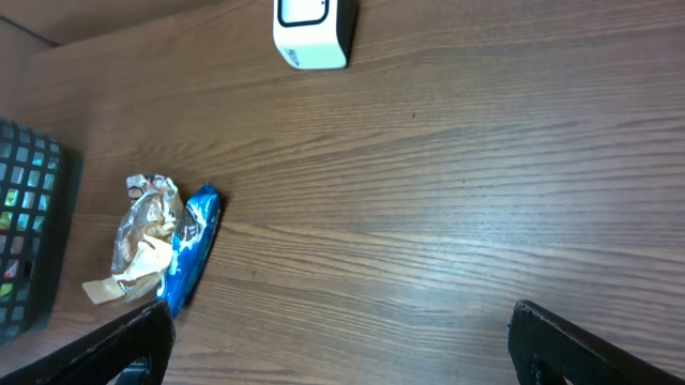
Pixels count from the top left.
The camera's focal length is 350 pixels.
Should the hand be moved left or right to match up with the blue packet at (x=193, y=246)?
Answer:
It's left for the blue packet at (x=193, y=246).
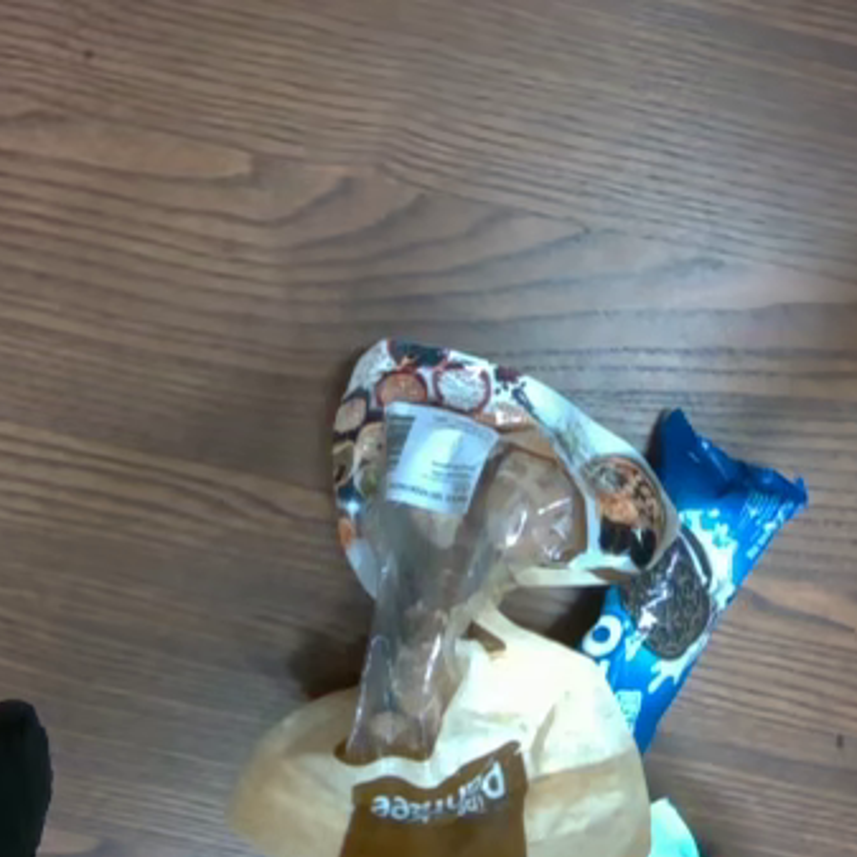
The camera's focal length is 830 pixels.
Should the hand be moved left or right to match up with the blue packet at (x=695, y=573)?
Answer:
It's right for the blue packet at (x=695, y=573).
